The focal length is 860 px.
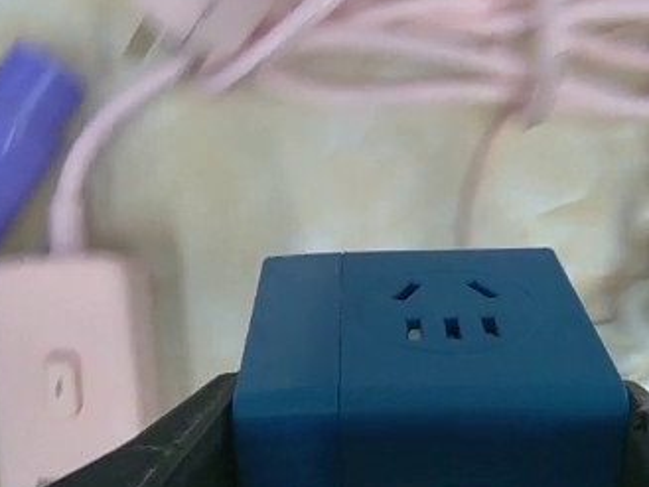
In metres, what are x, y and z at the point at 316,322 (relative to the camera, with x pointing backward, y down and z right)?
(-0.143, 0.013, -0.001)

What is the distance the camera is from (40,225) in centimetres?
28.6

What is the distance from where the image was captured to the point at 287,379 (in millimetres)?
128

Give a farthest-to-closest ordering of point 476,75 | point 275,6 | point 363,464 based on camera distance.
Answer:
point 476,75 → point 275,6 → point 363,464

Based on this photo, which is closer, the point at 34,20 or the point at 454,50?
the point at 454,50

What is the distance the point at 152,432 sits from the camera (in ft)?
0.39

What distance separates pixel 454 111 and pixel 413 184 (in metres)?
0.03

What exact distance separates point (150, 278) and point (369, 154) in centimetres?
8.4

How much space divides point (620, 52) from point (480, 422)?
18.9cm

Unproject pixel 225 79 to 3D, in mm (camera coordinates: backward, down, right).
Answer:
(-259, -48, -28)

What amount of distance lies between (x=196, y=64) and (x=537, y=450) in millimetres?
178

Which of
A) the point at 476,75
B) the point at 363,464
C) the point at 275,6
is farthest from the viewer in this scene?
the point at 476,75

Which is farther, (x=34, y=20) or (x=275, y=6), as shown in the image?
(x=34, y=20)

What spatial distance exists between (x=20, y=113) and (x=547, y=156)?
0.548 ft

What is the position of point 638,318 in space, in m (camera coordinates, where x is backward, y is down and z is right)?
(-0.264, 0.024, 0.101)

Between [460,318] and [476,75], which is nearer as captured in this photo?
[460,318]

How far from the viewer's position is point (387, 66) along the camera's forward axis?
0.28 meters

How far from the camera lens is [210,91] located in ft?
0.87

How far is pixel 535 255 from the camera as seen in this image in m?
0.16

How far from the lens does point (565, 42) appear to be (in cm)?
27.1

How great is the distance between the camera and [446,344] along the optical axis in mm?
134

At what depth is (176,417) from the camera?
12.5 centimetres
